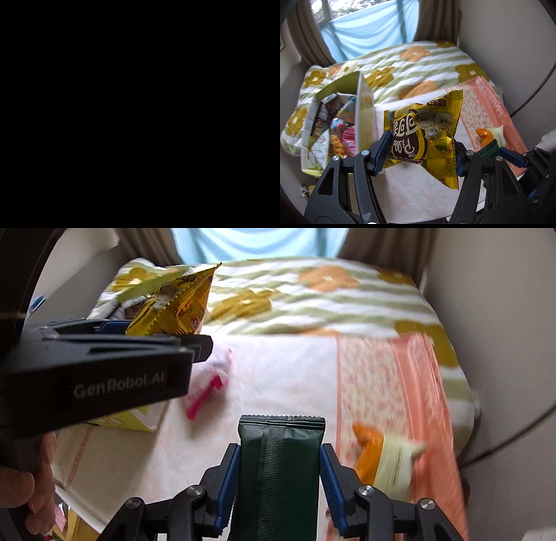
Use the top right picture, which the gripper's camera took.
[request] quick q: the orange-and-cream packet at <491, 136> farther from cam than the gold packet at <424, 130>? Yes or no?
[reply] Yes
[request] Estimate depth: the white cloth at <418, 186>. Answer in metres. No need to be exact. Tell me briefly.
[reply] The estimated depth of the white cloth at <418, 186> from the camera is 0.21 m.
[request] How far away from the viewer does the open box at <360, 110> sit? Answer in metres. No need to be exact. Tell me briefly.
[reply] The camera is separated from the open box at <360, 110> by 0.23 m.
[request] Is point <465, 151> more distant from the camera than 0.2 m? Yes or no?
[reply] No
[request] How far does point <398, 56> sit from the open box at <360, 110>? Answer in metres. No need to be exact. Tell me briefly.
[reply] The direct distance between the open box at <360, 110> and point <398, 56> works out to 0.85 m.
[request] closer to camera: point <499, 128> or point <446, 16>? Tell me briefly.
[reply] The nearer to the camera, of point <499, 128> and point <446, 16>, is point <499, 128>.
[request] If you measured from the camera, how much farther would point <398, 56> be than point <346, 88>? Answer in metres. No need to be exact. Tell me briefly.
[reply] Subtracting the depth of point <346, 88> from that of point <398, 56> gives 0.60 m.
[request] Can you tell how far point <372, 46> is from the camera? Answer in metres. No need to be exact. Tell me briefly.
[reply] From the viewpoint of this photo, point <372, 46> is 1.12 m away.
